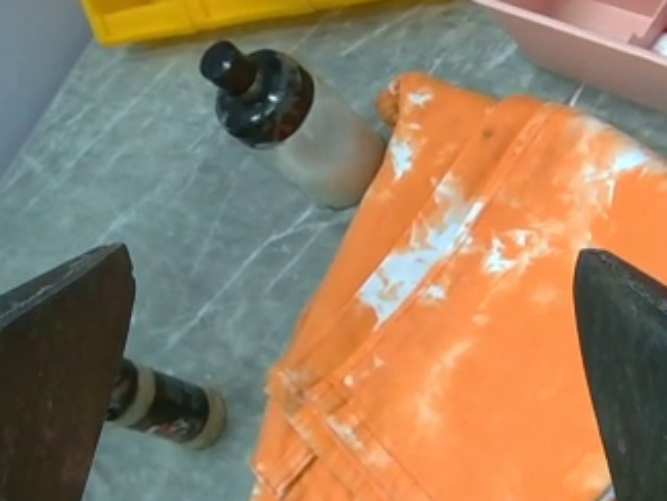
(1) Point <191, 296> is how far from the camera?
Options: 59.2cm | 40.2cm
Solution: 59.2cm
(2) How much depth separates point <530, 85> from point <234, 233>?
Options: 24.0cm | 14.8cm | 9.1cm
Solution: 9.1cm
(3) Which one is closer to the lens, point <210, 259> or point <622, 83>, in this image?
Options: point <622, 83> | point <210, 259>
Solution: point <622, 83>
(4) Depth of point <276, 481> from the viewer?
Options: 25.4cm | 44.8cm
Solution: 44.8cm
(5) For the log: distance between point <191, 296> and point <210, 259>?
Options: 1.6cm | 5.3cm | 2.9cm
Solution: 2.9cm
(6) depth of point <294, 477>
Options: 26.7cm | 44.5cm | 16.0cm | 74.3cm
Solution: 44.5cm
